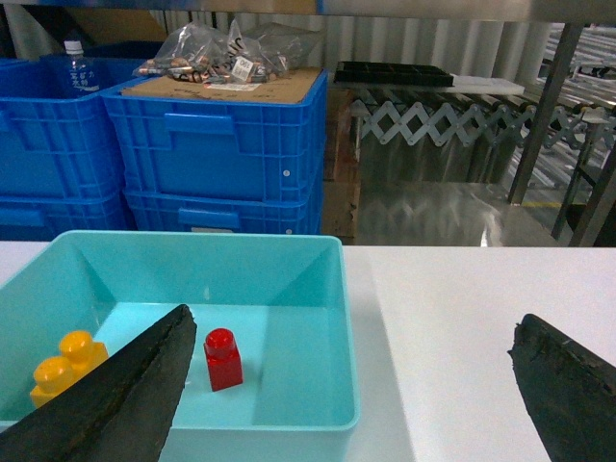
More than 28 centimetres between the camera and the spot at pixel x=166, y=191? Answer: yes
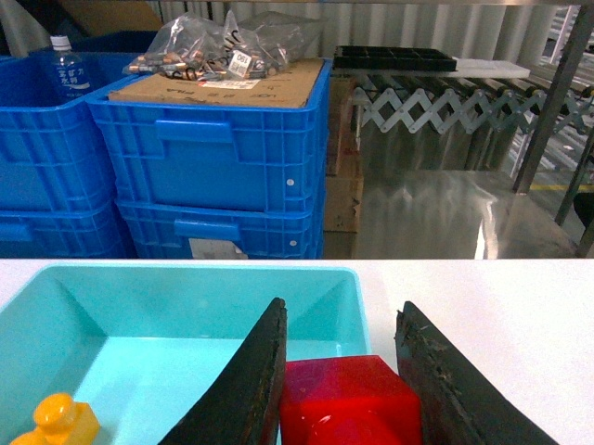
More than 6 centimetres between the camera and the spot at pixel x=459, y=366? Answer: yes
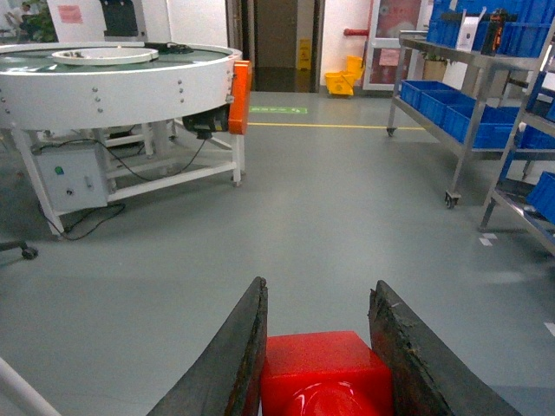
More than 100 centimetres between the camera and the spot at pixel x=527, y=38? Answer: yes
